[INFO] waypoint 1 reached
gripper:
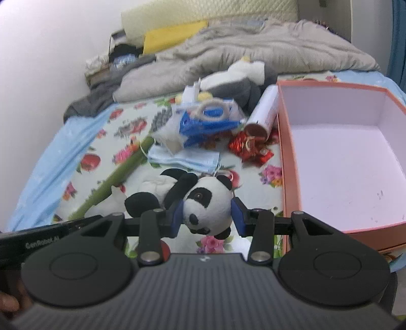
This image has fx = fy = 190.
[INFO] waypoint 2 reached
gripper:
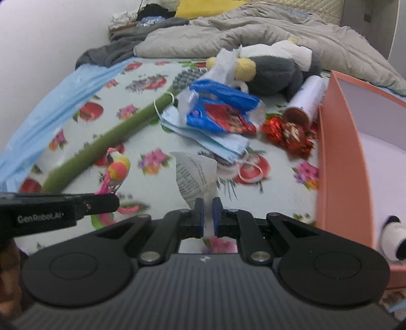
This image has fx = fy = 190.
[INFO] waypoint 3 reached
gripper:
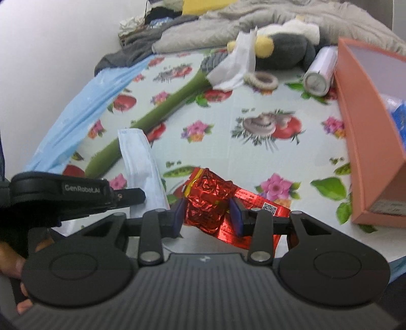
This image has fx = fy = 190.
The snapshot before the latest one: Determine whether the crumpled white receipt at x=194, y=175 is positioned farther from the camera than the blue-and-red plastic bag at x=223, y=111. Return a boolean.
false
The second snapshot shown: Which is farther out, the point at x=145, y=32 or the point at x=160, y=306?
the point at x=145, y=32
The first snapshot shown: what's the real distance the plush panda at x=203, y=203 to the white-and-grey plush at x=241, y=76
43.1 centimeters
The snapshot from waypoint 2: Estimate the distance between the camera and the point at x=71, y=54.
107.8 centimeters
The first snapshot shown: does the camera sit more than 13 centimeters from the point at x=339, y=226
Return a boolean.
true
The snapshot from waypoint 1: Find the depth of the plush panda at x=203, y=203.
13.1 centimeters
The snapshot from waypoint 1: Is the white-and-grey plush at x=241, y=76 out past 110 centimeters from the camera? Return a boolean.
false
